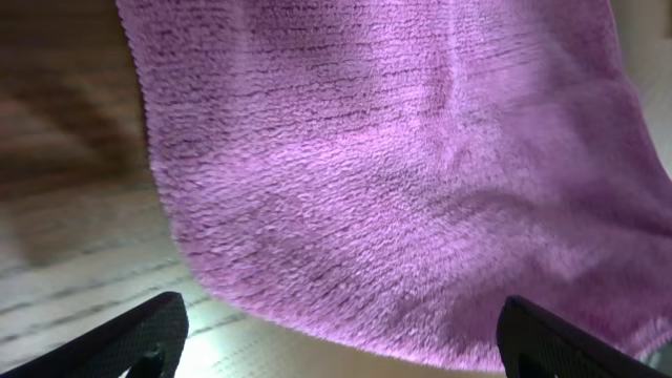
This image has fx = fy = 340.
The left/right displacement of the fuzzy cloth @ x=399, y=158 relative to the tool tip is 33 millimetres to the right.
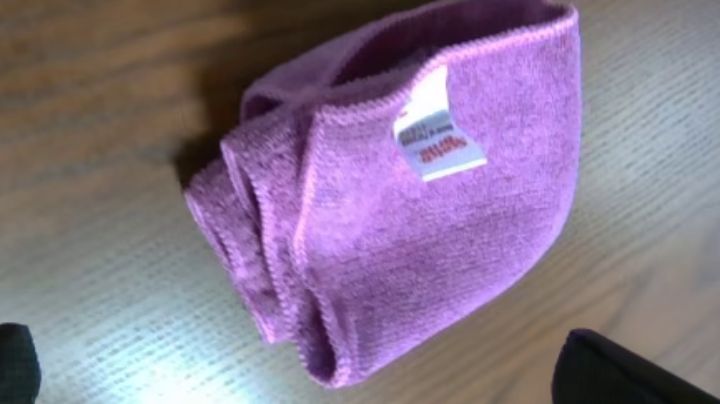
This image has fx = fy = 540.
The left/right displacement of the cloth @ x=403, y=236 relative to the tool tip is 41 millimetres to the right.
